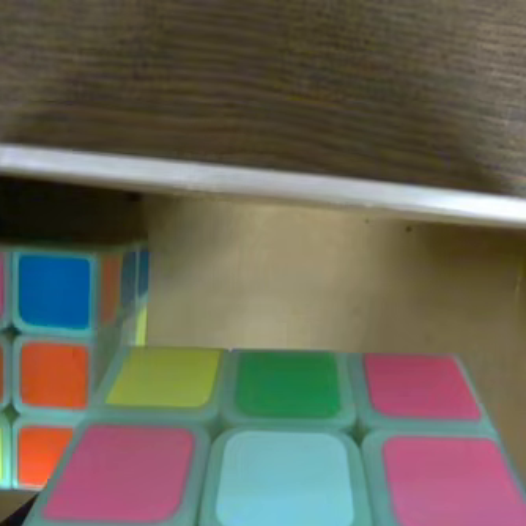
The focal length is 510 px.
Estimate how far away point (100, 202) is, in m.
0.165
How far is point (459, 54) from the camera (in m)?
0.163
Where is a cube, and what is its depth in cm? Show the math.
Position in the image: (285, 512)
Edge pixels: (206, 492), (366, 497)
Apparent size = sqrt((366 - 206)^2 + (497 - 492)^2) = 160 px
Actual size: about 2.1 cm
Depth = focal length * actual size / apparent size = 510 * 2.1 / 160 = 6.7 cm
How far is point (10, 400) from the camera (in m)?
0.113
